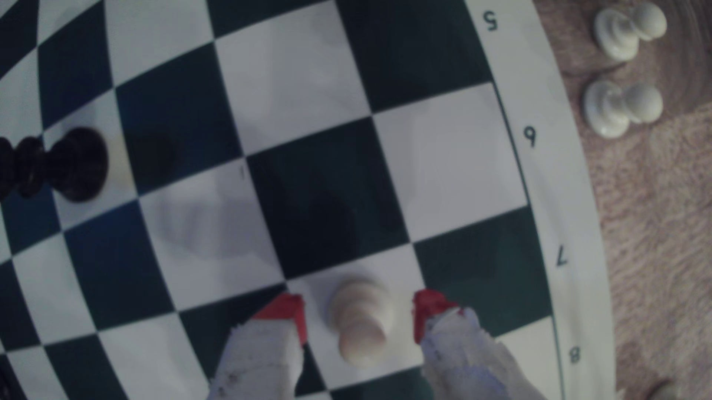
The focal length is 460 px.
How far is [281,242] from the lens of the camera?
0.12 meters

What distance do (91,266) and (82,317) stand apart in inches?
0.82

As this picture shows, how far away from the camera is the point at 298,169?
123 millimetres

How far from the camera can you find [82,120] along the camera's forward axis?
4.64 inches

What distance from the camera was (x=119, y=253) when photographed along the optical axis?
122 millimetres

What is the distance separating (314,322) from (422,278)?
0.108 feet

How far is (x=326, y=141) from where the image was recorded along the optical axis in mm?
123

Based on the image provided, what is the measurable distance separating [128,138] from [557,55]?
0.13 m

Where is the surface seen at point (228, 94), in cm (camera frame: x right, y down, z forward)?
(-4.1, -3.2, 12.0)

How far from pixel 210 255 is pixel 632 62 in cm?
15.0

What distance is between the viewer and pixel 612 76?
0.413 feet

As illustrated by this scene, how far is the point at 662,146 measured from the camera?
0.422 feet

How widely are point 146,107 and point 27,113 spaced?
0.06m

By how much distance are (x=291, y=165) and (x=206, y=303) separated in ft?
0.16

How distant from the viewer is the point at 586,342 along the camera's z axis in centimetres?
13.1

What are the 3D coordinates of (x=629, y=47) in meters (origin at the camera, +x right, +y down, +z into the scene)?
(0.083, -0.053, 0.117)

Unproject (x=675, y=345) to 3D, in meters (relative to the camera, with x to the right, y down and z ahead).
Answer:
(0.120, 0.054, 0.134)

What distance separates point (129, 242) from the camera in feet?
0.40
